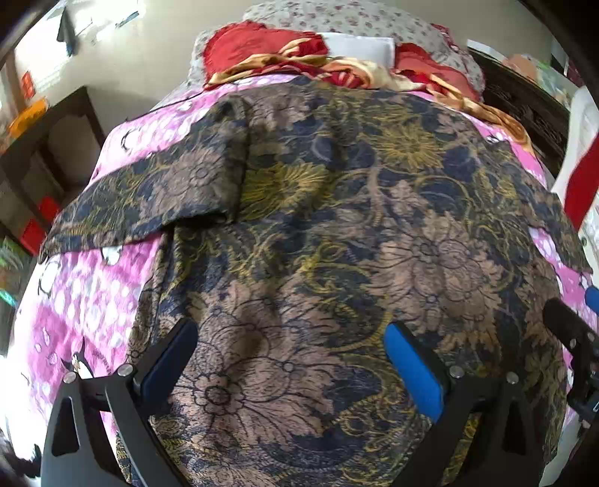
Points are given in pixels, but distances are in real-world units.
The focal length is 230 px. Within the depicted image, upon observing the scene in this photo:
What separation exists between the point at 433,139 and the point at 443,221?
0.126 meters

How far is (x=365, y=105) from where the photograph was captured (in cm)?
24.2

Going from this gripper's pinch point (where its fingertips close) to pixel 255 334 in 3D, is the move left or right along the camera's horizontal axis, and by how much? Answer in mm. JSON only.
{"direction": "left", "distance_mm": 23}

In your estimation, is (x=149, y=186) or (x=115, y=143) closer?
(x=149, y=186)

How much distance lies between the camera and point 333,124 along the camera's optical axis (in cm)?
24.1

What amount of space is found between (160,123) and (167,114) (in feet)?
0.083

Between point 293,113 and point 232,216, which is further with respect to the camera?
point 293,113

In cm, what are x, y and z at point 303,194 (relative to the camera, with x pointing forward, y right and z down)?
(20.3, 1.3, -5.5)

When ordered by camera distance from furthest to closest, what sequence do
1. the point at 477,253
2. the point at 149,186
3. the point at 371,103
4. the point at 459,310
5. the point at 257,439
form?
1. the point at 371,103
2. the point at 149,186
3. the point at 477,253
4. the point at 459,310
5. the point at 257,439

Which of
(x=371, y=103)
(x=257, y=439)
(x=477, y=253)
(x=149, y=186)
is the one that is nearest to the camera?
(x=257, y=439)

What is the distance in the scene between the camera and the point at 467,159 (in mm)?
208

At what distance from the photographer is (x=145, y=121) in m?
0.295

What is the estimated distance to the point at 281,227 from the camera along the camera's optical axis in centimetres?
18.4

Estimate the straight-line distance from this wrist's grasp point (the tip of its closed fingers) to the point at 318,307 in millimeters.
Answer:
31

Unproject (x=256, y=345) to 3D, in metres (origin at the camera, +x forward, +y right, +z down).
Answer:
(0.144, -0.022, 0.060)

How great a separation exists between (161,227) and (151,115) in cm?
28.4

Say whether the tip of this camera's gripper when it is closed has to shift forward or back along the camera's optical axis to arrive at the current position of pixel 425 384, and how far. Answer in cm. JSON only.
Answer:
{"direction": "back", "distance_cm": 6.6}

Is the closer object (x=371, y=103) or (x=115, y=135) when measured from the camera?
(x=371, y=103)

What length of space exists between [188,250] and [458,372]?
0.195 meters

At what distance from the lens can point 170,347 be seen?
0.262 ft

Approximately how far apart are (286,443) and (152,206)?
229 mm

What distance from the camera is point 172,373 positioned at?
7.7cm

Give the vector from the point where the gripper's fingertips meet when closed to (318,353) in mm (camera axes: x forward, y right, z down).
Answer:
(8, 19, 28)

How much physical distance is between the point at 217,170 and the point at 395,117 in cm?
22.9

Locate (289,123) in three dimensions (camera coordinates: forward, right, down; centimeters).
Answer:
(25.1, -0.1, -16.5)

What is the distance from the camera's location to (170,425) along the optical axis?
109mm

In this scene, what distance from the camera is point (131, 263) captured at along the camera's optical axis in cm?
18.1
